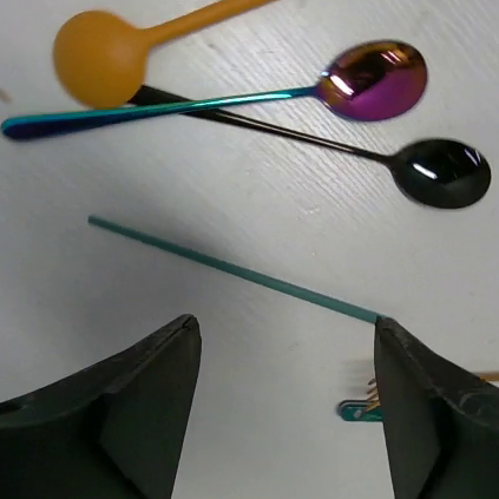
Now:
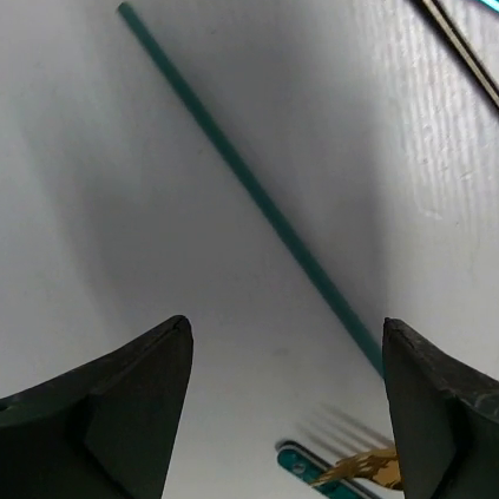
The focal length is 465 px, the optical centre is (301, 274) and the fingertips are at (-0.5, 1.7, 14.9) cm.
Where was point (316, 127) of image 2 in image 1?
[222, 209]
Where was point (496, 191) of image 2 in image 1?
[336, 176]
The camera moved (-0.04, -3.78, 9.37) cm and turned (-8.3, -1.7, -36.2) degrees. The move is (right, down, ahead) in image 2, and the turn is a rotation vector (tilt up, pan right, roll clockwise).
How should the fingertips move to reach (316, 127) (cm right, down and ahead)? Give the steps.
Same point in image 1: (222, 209)
Lens distortion: small
With the camera's turn undone = (222, 209) rotated by (8.3, 1.7, 36.2) degrees = (309, 112)
Shift in y = 112 − 127 = -15 px
Pixels from centre = 112 − 274 = -162 px
Depth = (focal length × move down − pixels from centre × move ahead) ÷ shift = (465 × (-3.78) − (-162) × 9.37) ÷ (-15) = (-1757.7 − (-1517.94)) ÷ (-15) = -239.76 ÷ (-15) = 16.0 cm
Right of the camera = (x − centre x) × depth ÷ focal length = (316 − 301) × 16.0 ÷ 465 = 0.5 cm
Down from the camera = (y − centre y) × depth ÷ focal length = (127 − 274) × 16.0 ÷ 465 = -5.1 cm
Offset = (right, down, depth) − fingertips = (0.5, -5.1, 16.0) − (-0.5, 1.7, 14.9) = (1.0, -6.8, 1.1) cm
If I closed now, would that point be between the fingertips? no
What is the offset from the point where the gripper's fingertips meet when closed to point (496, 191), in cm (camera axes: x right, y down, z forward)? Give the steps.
Same point in image 1: (336, 176)
Lens distortion: small
With the camera's turn undone = (336, 176) rotated by (8.3, 1.7, 36.2) degrees = (425, 153)
Shift in x = 425 − 496 = -71 px
Pixels from centre = 425 − 301 = 124 px
Depth = (focal length × move right − pixels from centre × move ahead) ÷ shift = (465 × (-0.04) − 124 × 9.37) ÷ (-71) = (-18.6 − 1161.88) ÷ (-71) = -1180.48 ÷ (-71) = 16.6 cm
Right of the camera = (x − centre x) × depth ÷ focal length = (496 − 301) × 16.6 ÷ 465 = 7.0 cm
Down from the camera = (y − centre y) × depth ÷ focal length = (191 − 274) × 16.6 ÷ 465 = -3.0 cm
Offset = (right, down, depth) − fingertips = (7.0, -3.0, 16.6) − (-0.5, 1.7, 14.9) = (7.5, -4.7, 1.7) cm
If I closed now, would that point be between the fingertips? no
